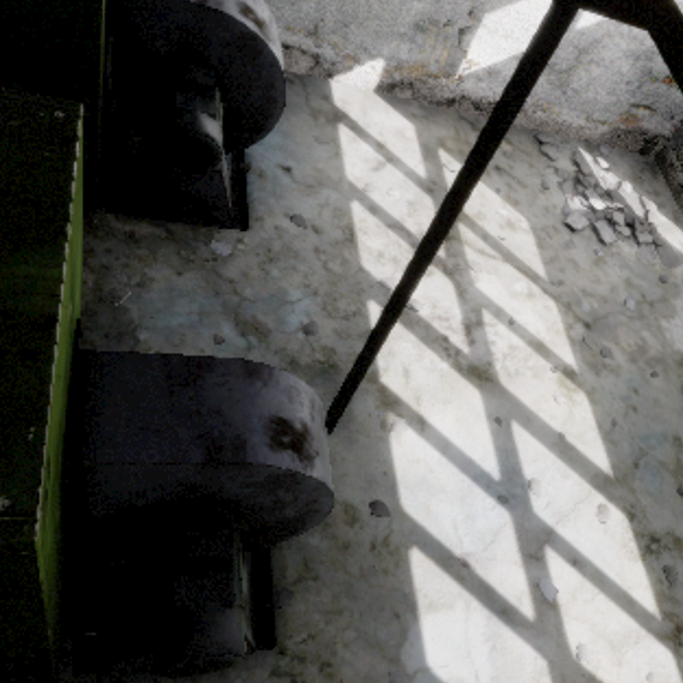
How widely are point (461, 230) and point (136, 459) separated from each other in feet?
18.3

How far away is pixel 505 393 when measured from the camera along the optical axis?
708cm

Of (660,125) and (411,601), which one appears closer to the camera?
(411,601)

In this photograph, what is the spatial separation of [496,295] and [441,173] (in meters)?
1.93

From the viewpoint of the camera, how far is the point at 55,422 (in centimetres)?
289

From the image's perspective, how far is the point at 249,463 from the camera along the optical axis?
3.84 meters

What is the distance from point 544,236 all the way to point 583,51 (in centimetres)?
263

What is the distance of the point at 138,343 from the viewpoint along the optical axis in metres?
6.30

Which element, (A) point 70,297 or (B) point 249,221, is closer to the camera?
(A) point 70,297

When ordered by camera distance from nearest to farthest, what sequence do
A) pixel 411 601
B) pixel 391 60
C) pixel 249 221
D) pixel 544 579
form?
pixel 411 601, pixel 544 579, pixel 249 221, pixel 391 60

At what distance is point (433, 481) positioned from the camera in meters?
6.28

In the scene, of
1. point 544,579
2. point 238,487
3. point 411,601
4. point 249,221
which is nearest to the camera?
point 238,487

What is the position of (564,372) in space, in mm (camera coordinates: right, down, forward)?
(2490, 344, 7492)

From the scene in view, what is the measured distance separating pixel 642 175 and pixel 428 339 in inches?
217

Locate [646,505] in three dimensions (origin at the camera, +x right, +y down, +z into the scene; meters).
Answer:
(3.16, 1.70, 6.77)

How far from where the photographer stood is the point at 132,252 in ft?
22.4

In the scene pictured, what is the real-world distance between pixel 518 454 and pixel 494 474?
38 centimetres

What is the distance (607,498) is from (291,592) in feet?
10.9

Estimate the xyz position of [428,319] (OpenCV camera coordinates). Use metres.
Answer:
(0.95, -0.23, 7.37)

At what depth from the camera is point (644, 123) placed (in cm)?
1011

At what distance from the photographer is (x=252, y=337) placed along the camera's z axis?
6.64 m

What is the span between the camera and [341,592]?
5.51 m

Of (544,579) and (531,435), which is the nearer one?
(544,579)
